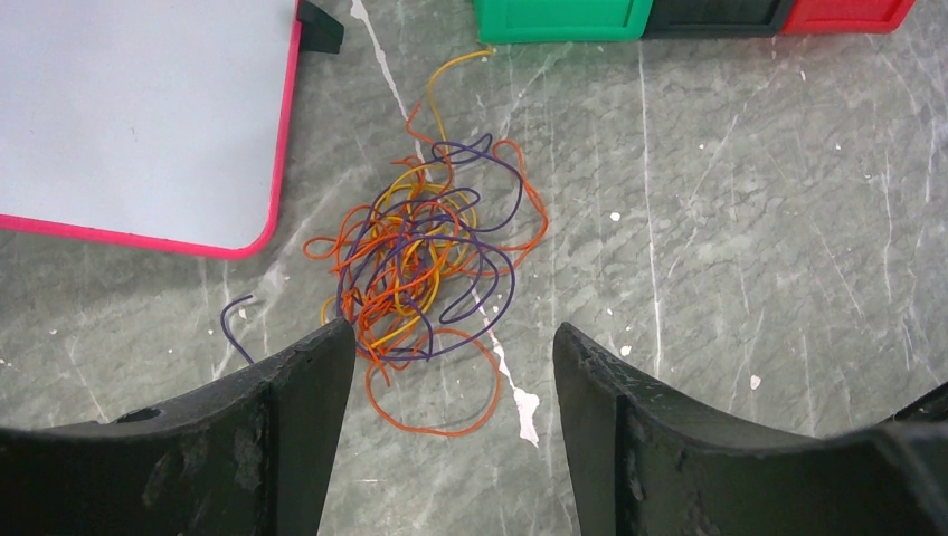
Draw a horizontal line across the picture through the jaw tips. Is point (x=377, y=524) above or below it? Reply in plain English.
In the picture, point (x=377, y=524) is below the jaw tips.
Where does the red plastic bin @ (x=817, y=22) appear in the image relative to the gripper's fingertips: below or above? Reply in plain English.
The red plastic bin @ (x=817, y=22) appears above the gripper's fingertips in the image.
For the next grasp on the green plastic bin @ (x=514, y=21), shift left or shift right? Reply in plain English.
The green plastic bin @ (x=514, y=21) is positioned to the gripper's right.
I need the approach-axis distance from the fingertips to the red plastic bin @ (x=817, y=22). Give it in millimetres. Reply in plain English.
The approach depth from the fingertips to the red plastic bin @ (x=817, y=22) is about 307 mm.
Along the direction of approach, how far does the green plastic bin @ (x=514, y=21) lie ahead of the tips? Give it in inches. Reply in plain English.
Along the tool axis, the green plastic bin @ (x=514, y=21) sits beyond the tool tip by 9.4 in.
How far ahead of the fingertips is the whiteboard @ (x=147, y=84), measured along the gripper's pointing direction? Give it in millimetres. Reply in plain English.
Looking down the gripper's axis, the fingertips are behind the whiteboard @ (x=147, y=84) by 131 mm.
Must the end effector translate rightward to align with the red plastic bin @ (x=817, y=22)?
yes
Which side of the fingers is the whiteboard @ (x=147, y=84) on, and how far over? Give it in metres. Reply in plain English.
Laterally, the whiteboard @ (x=147, y=84) lies away from the gripper tips by 0.151 m left.
